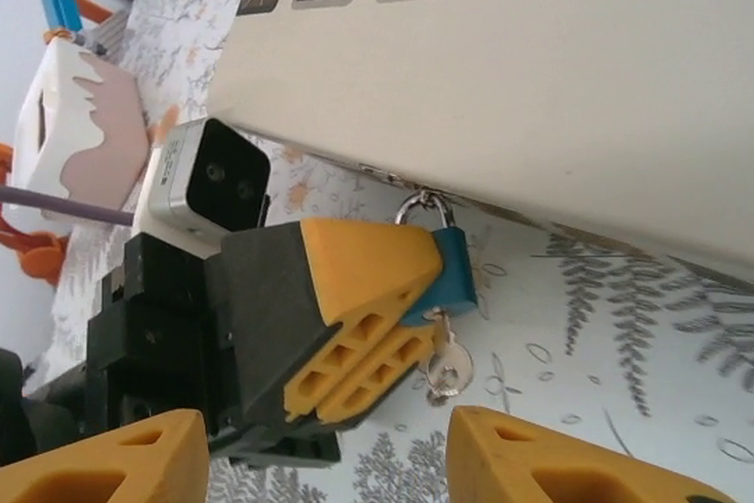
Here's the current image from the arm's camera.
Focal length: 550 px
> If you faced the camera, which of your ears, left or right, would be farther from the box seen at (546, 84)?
Right
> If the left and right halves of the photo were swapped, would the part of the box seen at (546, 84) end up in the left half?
Yes
